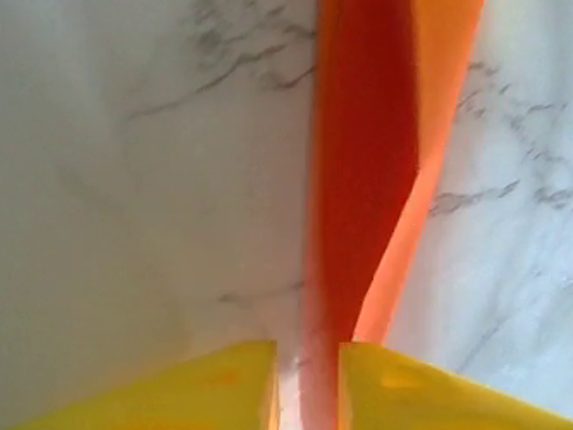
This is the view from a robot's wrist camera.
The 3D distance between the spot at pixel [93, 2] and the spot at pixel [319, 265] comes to 5 cm.
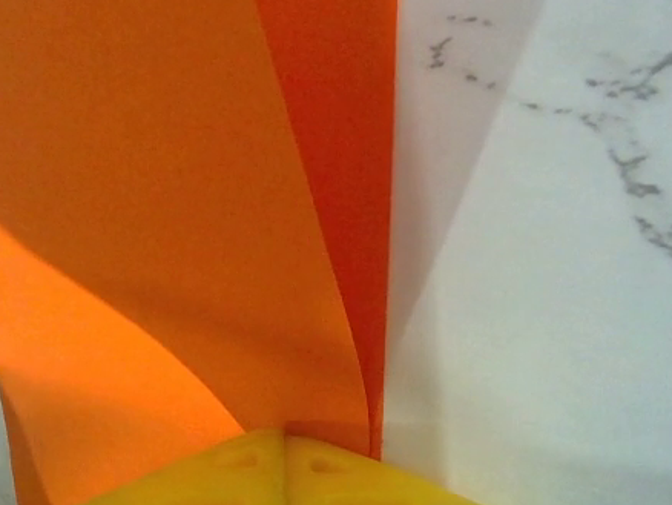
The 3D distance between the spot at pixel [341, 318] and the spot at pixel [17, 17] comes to 6 cm.
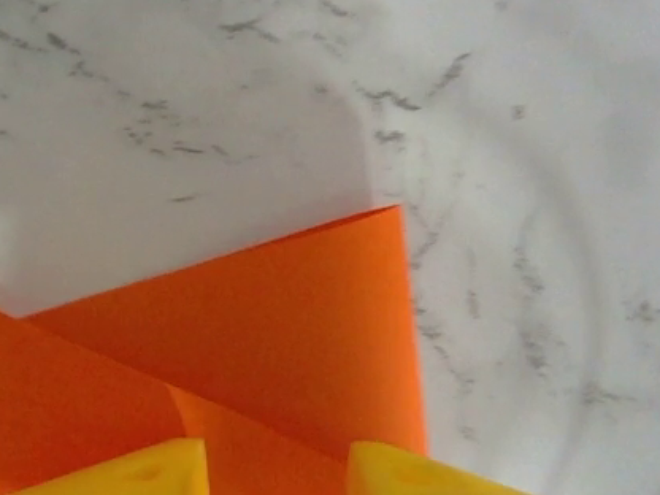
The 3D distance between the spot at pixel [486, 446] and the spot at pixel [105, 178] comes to 11 cm.
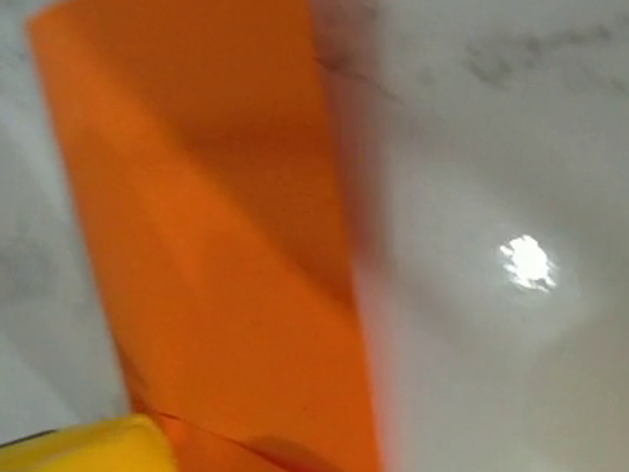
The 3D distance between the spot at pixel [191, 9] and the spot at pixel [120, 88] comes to 3 cm.
